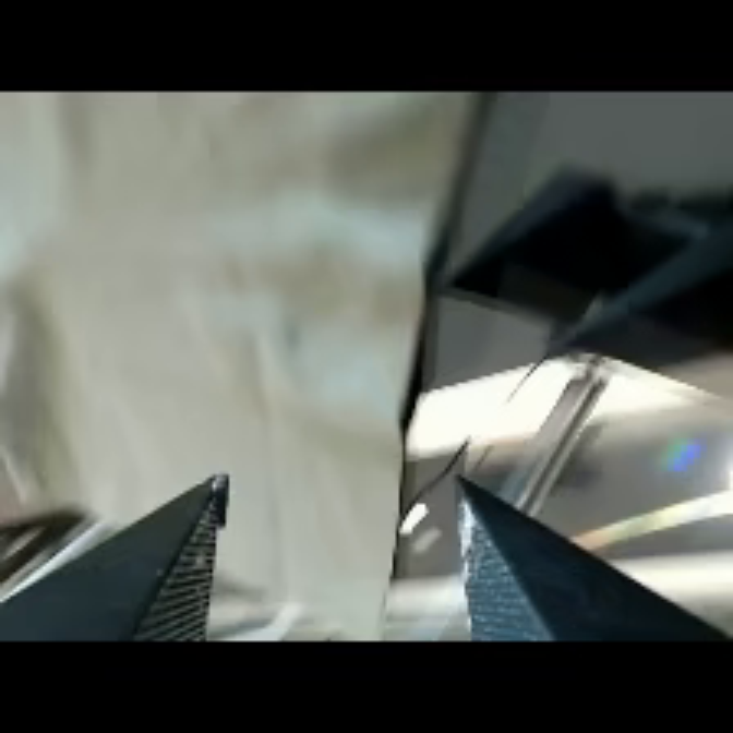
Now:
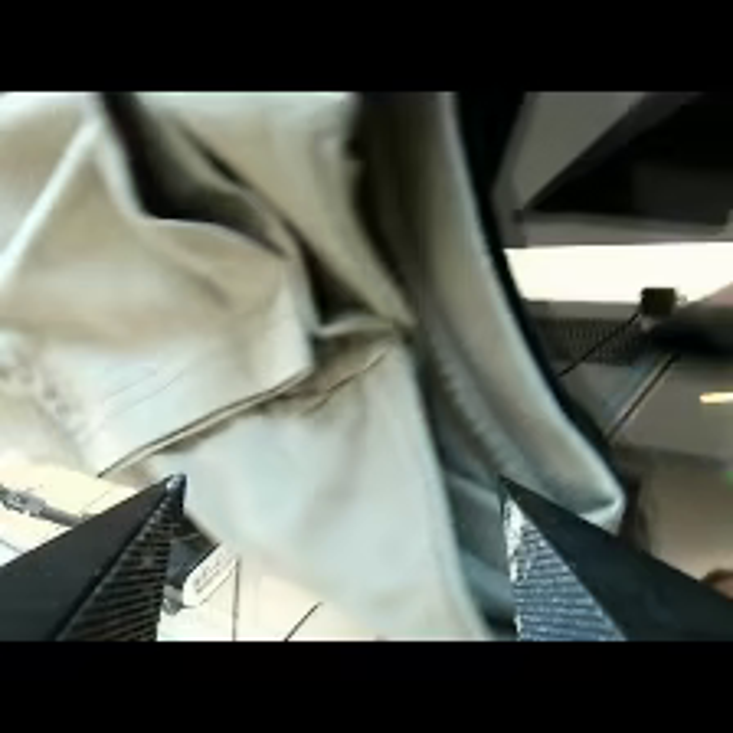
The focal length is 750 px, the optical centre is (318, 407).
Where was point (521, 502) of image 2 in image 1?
on the gripper
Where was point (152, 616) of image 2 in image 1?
on the gripper
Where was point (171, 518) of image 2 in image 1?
on the gripper
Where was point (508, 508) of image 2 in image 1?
on the gripper
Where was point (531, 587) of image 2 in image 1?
on the gripper
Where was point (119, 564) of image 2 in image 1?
on the gripper
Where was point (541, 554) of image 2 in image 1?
on the gripper
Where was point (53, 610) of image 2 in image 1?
on the gripper
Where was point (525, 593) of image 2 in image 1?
on the gripper
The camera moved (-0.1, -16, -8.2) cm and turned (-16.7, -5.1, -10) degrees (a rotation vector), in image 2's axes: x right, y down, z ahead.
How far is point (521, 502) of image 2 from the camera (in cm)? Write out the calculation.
Match in image 1: it moves with the camera, so can't triangulate
Estimated depth ≈ 15.1 cm
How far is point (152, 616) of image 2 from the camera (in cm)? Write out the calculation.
Match in image 1: it moves with the camera, so can't triangulate
Estimated depth ≈ 15.1 cm
